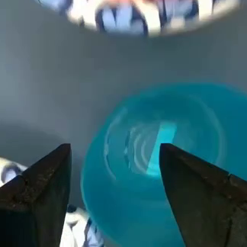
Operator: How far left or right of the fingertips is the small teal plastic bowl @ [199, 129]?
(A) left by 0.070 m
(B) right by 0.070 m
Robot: (B)
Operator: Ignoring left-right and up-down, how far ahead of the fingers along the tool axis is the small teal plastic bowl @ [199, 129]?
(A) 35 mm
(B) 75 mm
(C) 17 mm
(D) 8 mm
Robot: (B)
